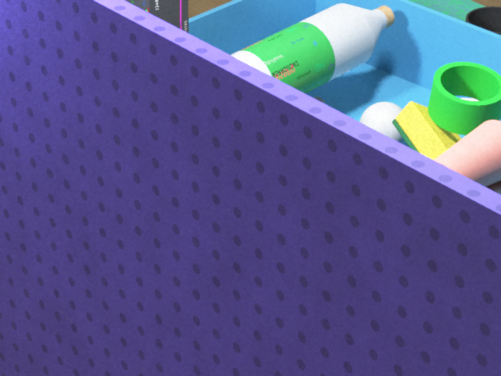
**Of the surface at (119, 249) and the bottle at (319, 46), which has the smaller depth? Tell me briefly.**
Should be the surface at (119, 249).

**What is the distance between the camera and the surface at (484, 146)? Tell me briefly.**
Depth: 209 cm.

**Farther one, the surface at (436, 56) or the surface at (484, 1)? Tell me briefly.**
The surface at (484, 1).

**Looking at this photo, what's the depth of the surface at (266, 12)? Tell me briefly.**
251 cm from the camera.

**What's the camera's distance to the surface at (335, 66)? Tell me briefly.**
Around 233 cm.

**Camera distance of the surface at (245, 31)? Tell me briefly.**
Depth: 249 cm.

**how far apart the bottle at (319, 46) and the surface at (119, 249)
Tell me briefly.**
About 75 cm apart.

